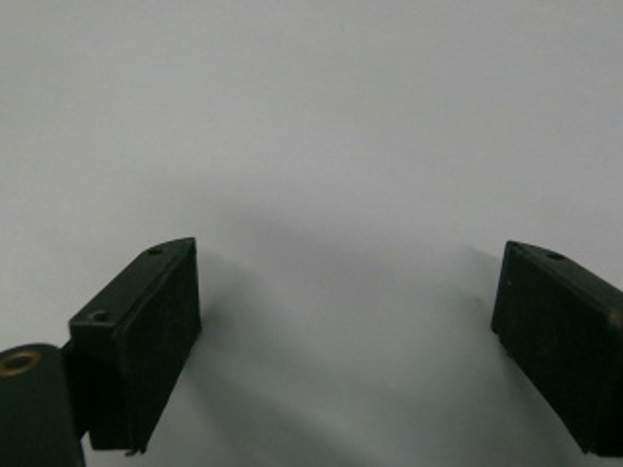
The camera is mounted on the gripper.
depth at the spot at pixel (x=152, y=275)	7.2 centimetres.
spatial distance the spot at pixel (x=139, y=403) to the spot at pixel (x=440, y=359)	7.0 centimetres.
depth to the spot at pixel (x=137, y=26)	16.4 centimetres.
